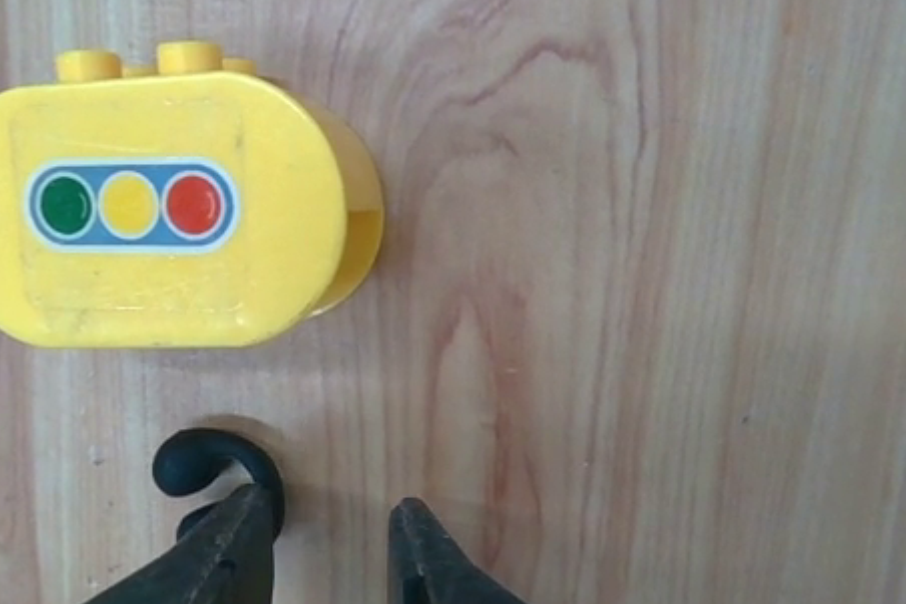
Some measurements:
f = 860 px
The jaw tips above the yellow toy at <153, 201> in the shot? No.
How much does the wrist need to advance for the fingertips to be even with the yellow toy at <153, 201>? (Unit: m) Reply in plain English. Looking down the gripper's axis, the fingertips are behind the yellow toy at <153, 201> by 0.018 metres.
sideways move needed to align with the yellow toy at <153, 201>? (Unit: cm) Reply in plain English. Compared with the fingertips, the yellow toy at <153, 201> sits off to the side by 2.3 centimetres to the left.
